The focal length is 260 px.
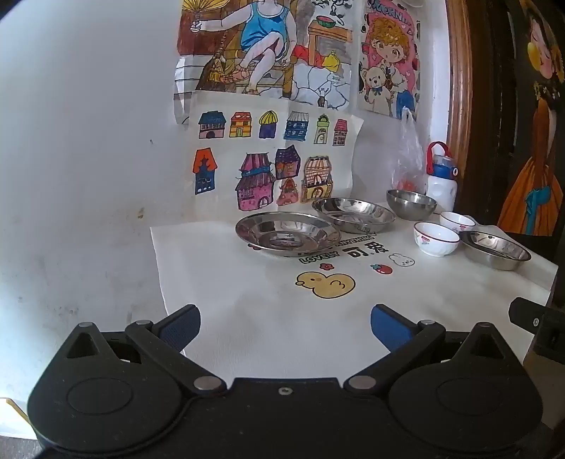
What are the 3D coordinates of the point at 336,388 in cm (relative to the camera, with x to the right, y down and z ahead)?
(1.3, 3.6, 5.7)

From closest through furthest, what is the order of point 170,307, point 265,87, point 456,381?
point 456,381 < point 170,307 < point 265,87

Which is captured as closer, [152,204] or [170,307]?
[170,307]

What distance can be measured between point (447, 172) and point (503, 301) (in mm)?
438

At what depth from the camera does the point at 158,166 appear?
40.0cm

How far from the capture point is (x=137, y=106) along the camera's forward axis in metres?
0.340

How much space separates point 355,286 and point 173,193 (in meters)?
0.338

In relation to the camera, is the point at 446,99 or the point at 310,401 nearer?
the point at 310,401

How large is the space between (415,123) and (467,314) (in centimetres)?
62.9

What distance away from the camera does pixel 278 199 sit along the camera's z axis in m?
0.540

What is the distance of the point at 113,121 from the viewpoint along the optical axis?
12.94 inches

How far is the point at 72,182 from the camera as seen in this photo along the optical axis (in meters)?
0.327

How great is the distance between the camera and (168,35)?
1.004 ft

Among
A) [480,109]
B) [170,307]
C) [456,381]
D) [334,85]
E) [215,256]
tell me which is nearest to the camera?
[456,381]

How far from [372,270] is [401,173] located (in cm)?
38.9

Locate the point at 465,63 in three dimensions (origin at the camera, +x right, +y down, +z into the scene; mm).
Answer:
(546, -543, 515)

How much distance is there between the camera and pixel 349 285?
0.316 meters

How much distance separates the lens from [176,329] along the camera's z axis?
0.105m

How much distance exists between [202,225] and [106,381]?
422mm

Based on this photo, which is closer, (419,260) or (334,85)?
(419,260)

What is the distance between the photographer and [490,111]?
0.631 m

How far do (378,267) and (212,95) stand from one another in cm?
39.1

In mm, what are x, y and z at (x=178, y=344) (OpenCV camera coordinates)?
(-48, 45, 105)
